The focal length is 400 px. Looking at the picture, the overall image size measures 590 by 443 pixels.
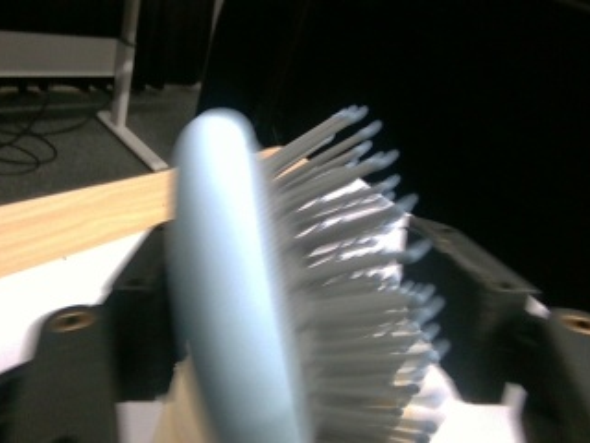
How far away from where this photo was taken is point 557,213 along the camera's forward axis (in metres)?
1.106

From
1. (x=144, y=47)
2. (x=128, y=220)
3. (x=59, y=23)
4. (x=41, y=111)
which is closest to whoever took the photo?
(x=128, y=220)

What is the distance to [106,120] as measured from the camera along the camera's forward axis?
5.615 feet

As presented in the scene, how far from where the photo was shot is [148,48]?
6.323 feet

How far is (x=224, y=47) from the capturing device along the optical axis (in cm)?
144.6

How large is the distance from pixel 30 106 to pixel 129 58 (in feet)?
1.687

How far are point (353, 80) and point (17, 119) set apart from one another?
4.349ft

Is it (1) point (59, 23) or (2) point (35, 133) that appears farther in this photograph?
(2) point (35, 133)

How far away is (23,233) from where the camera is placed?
31.0 centimetres

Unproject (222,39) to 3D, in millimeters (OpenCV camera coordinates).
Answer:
(-266, -661, 1435)

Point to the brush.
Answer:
(242, 305)

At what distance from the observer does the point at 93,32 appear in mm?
1440

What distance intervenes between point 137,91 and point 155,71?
15.3 cm

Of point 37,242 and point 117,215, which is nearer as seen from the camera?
point 37,242

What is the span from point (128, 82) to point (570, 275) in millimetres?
1650

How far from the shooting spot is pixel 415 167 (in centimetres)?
127.4

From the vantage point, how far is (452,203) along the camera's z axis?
124.7 centimetres

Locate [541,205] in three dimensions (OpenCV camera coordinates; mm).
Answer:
(657, -42, 1121)
